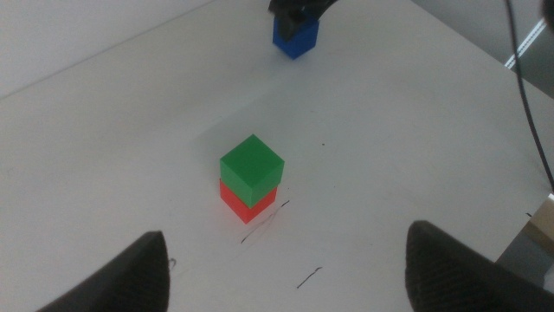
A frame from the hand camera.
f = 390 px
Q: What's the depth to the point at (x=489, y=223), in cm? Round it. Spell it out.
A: fifty-one centimetres
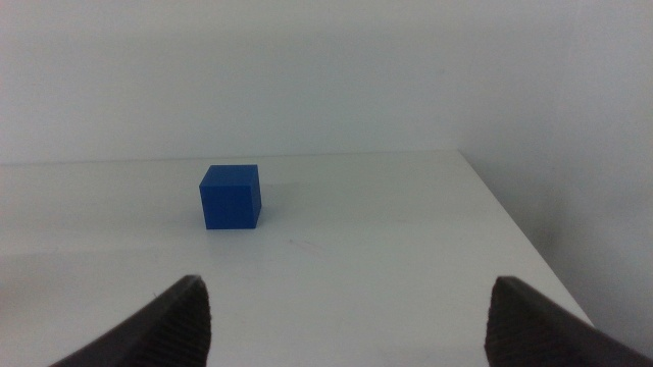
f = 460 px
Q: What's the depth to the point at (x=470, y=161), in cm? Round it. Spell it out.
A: sixty-seven centimetres
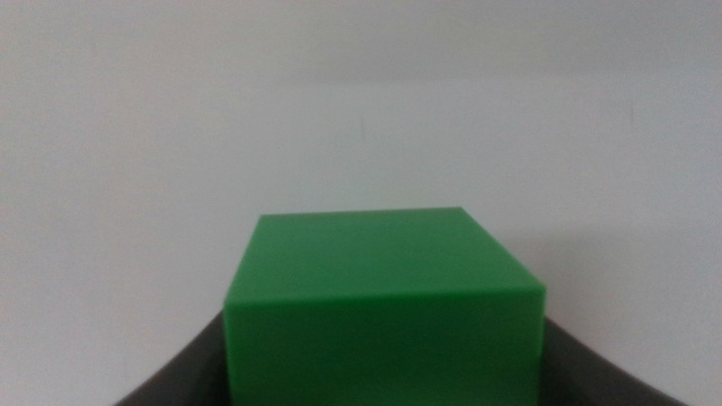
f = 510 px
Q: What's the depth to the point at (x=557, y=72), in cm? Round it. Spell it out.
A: twenty centimetres
